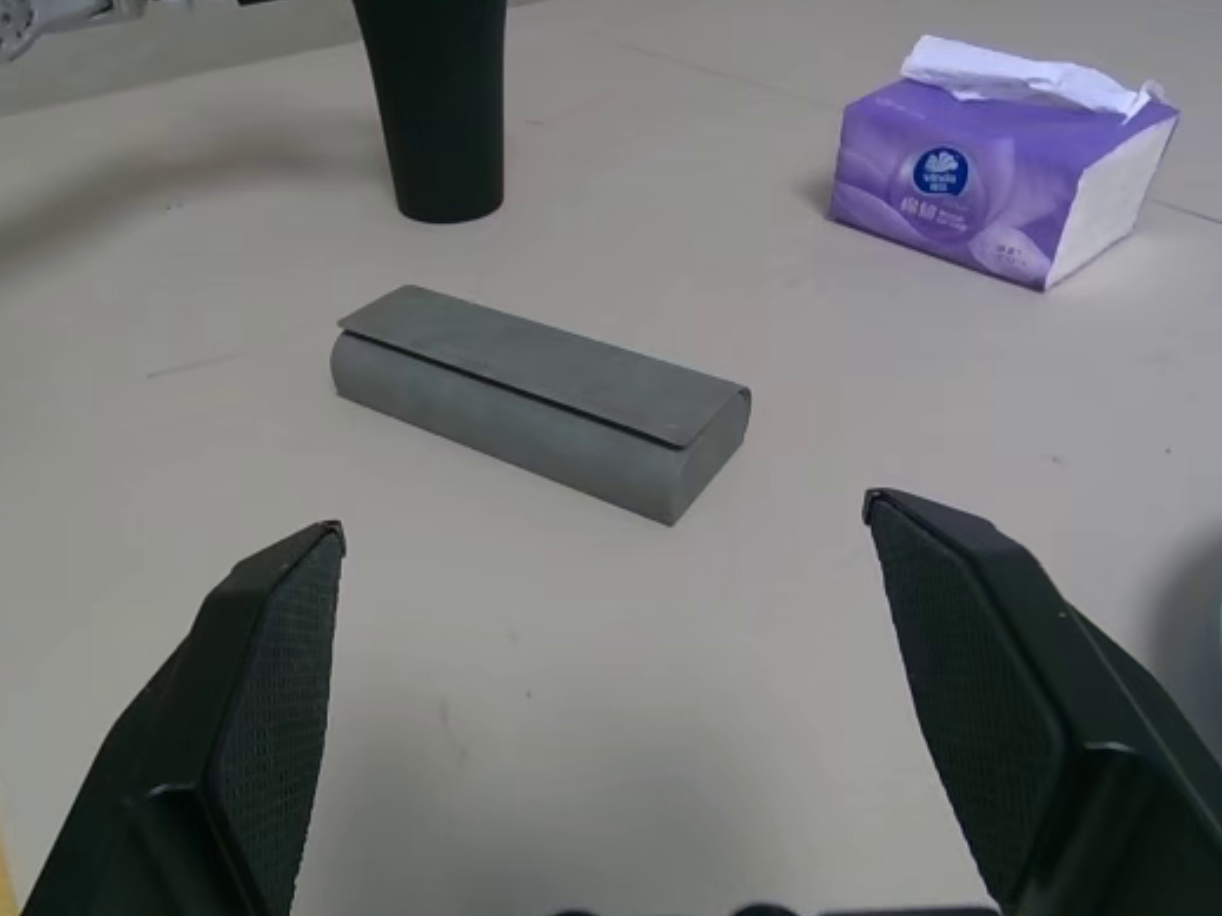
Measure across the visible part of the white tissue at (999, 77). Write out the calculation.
Actual size ≈ 10.6 cm
Opposite edges: (908, 60), (1144, 106)
Apparent size = sqrt((1144 - 908)^2 + (106 - 60)^2) = 240 px
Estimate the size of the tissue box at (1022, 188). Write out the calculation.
Actual size ≈ 14.3 cm
Opposite edges: (836, 173), (1144, 199)
Apparent size = sqrt((1144 - 836)^2 + (199 - 173)^2) = 309 px
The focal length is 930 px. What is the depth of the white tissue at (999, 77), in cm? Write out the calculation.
Depth = focal length * actual size / apparent size = 930 * 10.6 / 240 = 41.1 cm
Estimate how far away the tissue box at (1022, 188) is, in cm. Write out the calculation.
Depth = focal length * actual size / apparent size = 930 * 14.3 / 309 = 43.0 cm
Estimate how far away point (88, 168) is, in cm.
59.9
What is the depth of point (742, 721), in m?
0.252
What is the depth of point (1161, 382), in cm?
36.8
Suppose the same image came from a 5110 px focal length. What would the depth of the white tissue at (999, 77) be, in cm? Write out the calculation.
Depth = focal length * actual size / apparent size = 5110 * 10.6 / 240 = 225.7 cm
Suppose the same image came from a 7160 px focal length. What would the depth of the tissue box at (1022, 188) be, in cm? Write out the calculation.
Depth = focal length * actual size / apparent size = 7160 * 14.3 / 309 = 331.4 cm
